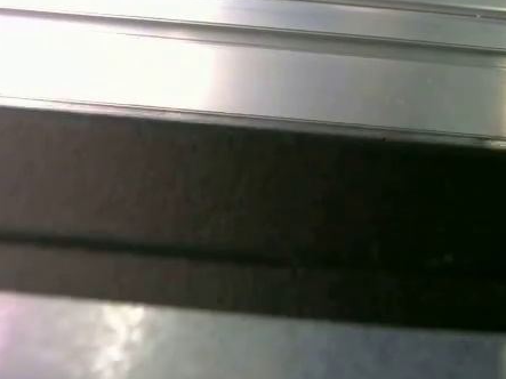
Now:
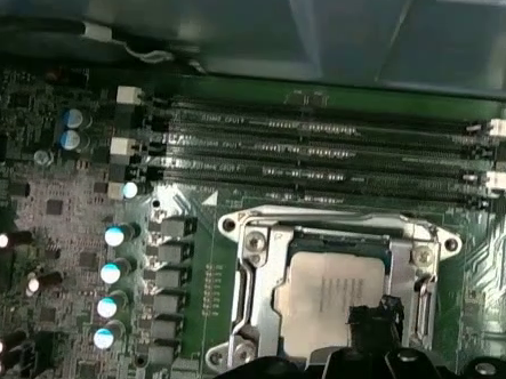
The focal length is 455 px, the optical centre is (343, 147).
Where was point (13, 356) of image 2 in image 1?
out of view
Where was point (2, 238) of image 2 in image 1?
out of view
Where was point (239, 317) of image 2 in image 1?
out of view
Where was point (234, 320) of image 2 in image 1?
out of view
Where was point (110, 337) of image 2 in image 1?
out of view
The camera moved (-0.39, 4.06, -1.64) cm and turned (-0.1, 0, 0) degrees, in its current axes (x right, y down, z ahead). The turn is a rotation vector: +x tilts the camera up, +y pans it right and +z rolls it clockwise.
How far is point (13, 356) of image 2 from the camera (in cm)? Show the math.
Match in image 1: out of view, so can't triangulate
Estimated depth ≈ 18.2 cm
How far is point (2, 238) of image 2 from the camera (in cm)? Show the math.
Match in image 1: out of view, so can't triangulate
Estimated depth ≈ 17.9 cm
